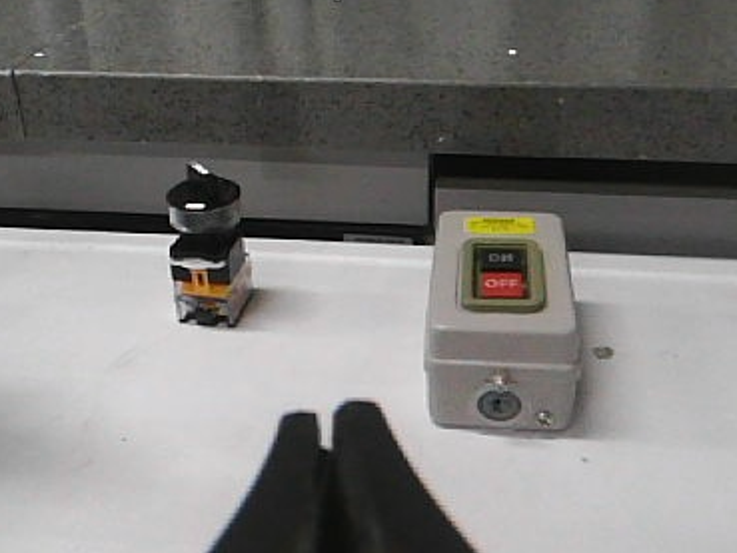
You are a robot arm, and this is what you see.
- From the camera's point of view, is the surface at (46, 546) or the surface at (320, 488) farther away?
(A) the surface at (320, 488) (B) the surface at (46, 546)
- B
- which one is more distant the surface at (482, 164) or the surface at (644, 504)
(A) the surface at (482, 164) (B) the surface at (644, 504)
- A
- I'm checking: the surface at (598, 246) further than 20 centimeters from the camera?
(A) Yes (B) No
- A
